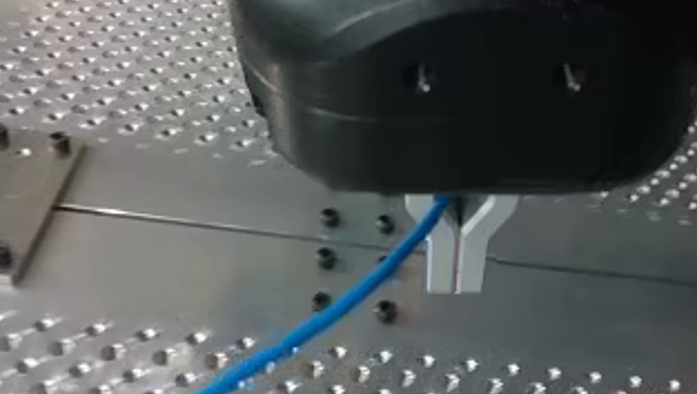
Question: Estimate depth: the point at [352, 392]. Report lengths in mm. Format: JSON
Answer: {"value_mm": 279}

Question: Can you see whether the point at [620, 259] or the point at [393, 314] is farther from the camera? Format: JSON
Answer: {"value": "point at [620, 259]"}

Question: What is the distance between the camera and the point at [686, 170], in mm? Format: JSON
Answer: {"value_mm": 443}

